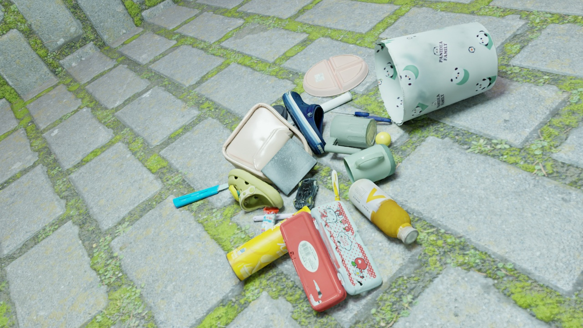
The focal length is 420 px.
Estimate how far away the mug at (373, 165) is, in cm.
99.3
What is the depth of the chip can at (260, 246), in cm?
93.9
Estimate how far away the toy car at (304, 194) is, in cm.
104.3
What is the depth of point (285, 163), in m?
1.079
